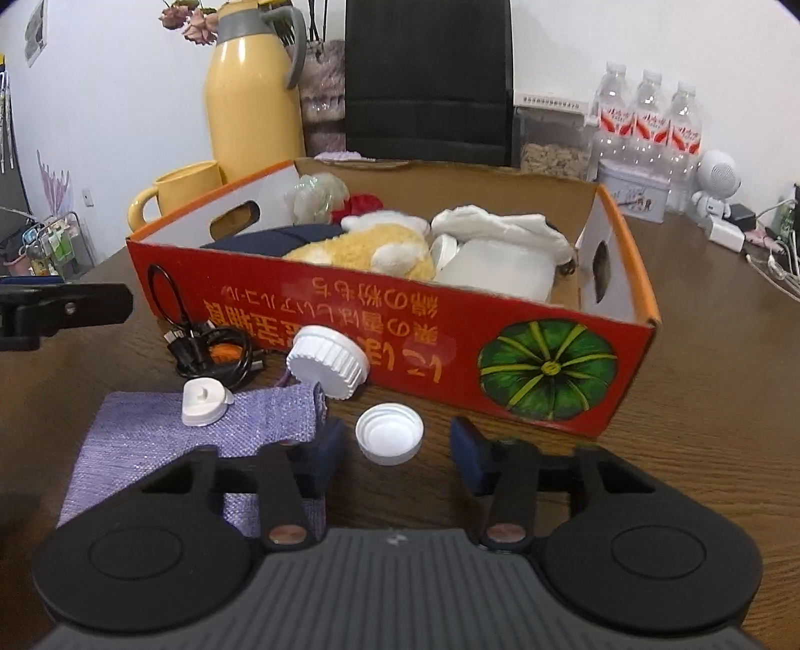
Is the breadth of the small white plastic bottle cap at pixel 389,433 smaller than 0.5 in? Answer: Nope.
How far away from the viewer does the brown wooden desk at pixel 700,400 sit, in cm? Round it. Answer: 17 cm.
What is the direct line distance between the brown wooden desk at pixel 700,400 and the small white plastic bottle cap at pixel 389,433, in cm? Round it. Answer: 19 cm.
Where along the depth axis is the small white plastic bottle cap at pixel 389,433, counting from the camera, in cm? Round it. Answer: 16 cm.
